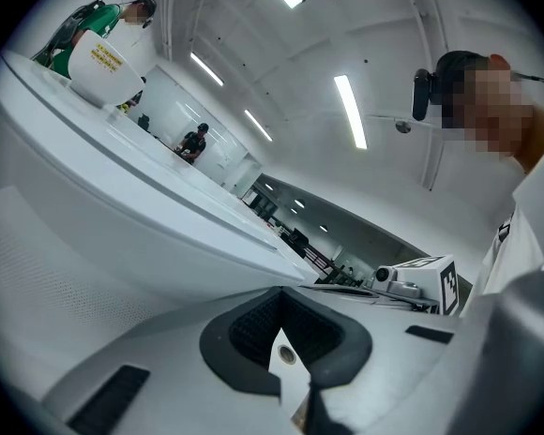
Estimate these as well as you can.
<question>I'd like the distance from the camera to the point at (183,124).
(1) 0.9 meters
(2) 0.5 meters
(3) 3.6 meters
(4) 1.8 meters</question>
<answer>(3)</answer>
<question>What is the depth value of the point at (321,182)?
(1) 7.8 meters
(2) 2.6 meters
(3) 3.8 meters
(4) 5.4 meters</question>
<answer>(3)</answer>
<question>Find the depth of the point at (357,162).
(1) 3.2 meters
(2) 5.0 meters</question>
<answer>(1)</answer>
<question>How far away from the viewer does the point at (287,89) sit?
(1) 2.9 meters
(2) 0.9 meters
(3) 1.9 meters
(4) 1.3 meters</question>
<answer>(1)</answer>
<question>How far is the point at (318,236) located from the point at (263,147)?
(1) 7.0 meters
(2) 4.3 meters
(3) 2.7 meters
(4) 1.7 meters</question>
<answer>(2)</answer>
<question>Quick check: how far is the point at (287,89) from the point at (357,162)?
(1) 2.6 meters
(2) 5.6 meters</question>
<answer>(1)</answer>
